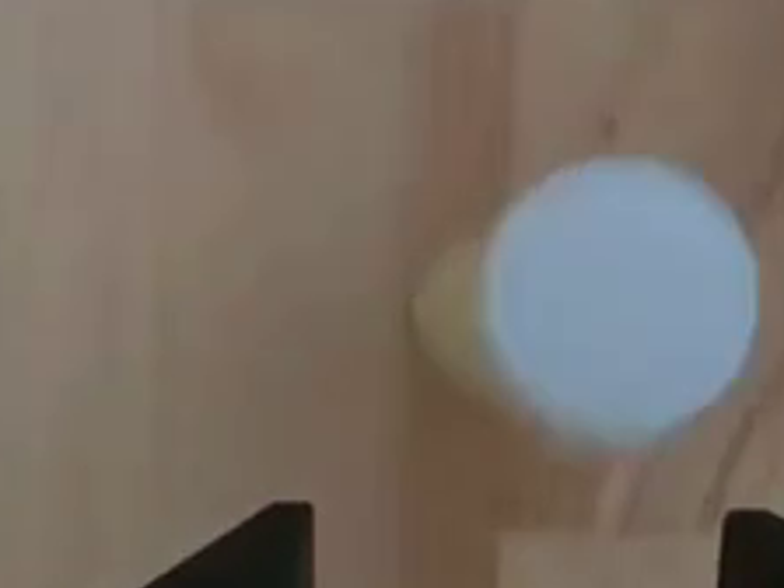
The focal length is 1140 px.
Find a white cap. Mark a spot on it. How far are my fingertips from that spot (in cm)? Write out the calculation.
Where the fingertips would meet: pixel (537, 574), depth ≈ 11.0 cm
White cap: pixel (617, 302), depth ≈ 10.5 cm
Forward = object depth − fingertip depth = 10.5 − 11.0 = -0.5 cm
Right of the fingertips ≈ 0.7 cm
Down from the fingertips ≈ -2.6 cm
Distance = √(forward² + right² + down²) = √((-0.5)² + 0.7² + (-2.6)²) = 2.7 cm
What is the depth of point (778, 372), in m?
0.178
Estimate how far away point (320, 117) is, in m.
0.163
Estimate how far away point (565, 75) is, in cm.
17.0
